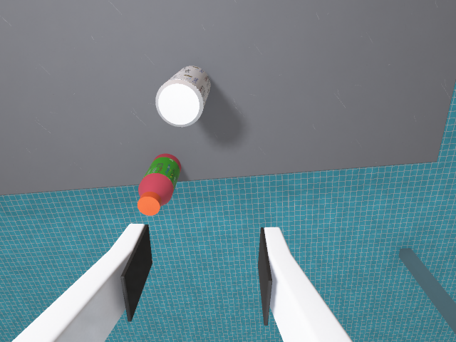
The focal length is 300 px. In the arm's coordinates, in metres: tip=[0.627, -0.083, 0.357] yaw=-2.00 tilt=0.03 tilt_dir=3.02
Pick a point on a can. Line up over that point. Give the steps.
Can: at (183, 97)
Spot straight below the gripper: (223, 88)
Offset right in the picture ≈ -0.042 m
Offset up in the picture ≈ 0.014 m (as if seen from straight overhead; perspective puts the point's pixel below the landing spot)
Picture right, in the arm's axes = (cos(yaw), sin(yaw)) = (cos(-2.00), sin(-2.00)) = (-0.416, -0.909)
Picture up, in the arm's axes = (-sin(yaw), cos(yaw)) = (0.909, -0.416)
Move = offset right · picture right + offset up · picture up = -0.042 · (-0.416, -0.909) + 0.014 · (0.909, -0.416) = (0.030, 0.032) m
Target = tip + move = (0.627, -0.083) + (0.030, 0.032) = (0.657, -0.051) m
Length of the move = √(0.030² + 0.032²) = 0.044 m
Already lined up (within 0.02 m)? 0.044 ≥ 0.02, so no
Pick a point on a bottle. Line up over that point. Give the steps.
Bottle: at (158, 184)
Spot straight below the gripper: (223, 88)
Offset right in the picture ≈ -0.087 m
Offset up in the picture ≈ -0.115 m
Picture right, in the arm's axes = (cos(yaw), sin(yaw)) = (cos(-2.00), sin(-2.00)) = (-0.416, -0.909)
Picture up, in the arm's axes = (-sin(yaw), cos(yaw)) = (0.909, -0.416)
Move = offset right · picture right + offset up · picture up = -0.087 · (-0.416, -0.909) + (-0.115) · (0.909, -0.416) = (-0.068, 0.127) m
Target = tip + move = (0.627, -0.083) + (-0.068, 0.127) = (0.559, 0.044) m
Length of the move = √((-0.068)² + 0.127²) = 0.144 m
Already lined up (within 0.02 m)? 0.144 ≥ 0.02, so no
